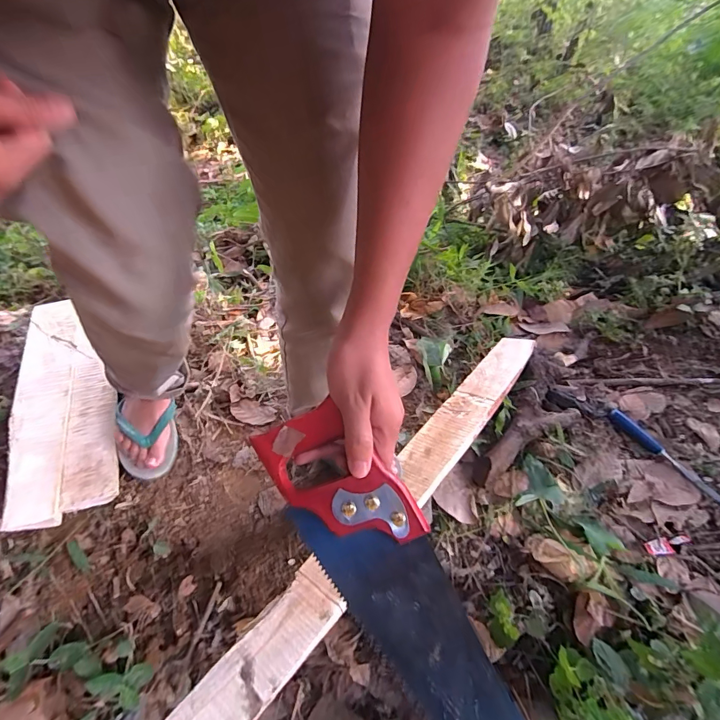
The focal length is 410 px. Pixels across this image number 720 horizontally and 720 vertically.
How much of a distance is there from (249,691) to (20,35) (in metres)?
0.68

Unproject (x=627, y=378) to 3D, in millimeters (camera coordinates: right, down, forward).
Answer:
(604, 41, 946)

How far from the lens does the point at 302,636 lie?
1.800 ft

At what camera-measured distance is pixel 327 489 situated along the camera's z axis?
0.34 m

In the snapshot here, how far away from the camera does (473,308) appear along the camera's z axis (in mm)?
1176

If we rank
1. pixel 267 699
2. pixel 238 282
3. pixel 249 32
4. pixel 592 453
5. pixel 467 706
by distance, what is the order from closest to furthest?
pixel 467 706 → pixel 249 32 → pixel 267 699 → pixel 592 453 → pixel 238 282

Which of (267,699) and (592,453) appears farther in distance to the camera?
(592,453)

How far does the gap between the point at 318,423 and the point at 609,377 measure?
859 millimetres

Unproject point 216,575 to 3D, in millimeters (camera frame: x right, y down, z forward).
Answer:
(-254, 379, 743)

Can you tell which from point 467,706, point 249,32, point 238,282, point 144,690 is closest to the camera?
point 467,706

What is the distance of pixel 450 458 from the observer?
736 mm

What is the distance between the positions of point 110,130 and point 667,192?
4.551 feet

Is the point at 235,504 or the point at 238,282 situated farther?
the point at 238,282

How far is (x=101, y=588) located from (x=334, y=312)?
64.8cm

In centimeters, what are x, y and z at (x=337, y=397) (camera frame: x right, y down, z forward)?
(-2.0, 3.1, 34.9)

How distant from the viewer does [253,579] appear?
0.73 m

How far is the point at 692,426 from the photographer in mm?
854

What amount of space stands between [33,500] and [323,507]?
0.62m

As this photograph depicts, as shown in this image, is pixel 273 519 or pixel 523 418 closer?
pixel 273 519

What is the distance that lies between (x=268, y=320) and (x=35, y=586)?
27.90 inches

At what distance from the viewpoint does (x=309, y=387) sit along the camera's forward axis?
62.7cm

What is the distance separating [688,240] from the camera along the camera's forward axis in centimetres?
109.4

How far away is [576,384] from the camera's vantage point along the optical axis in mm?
944
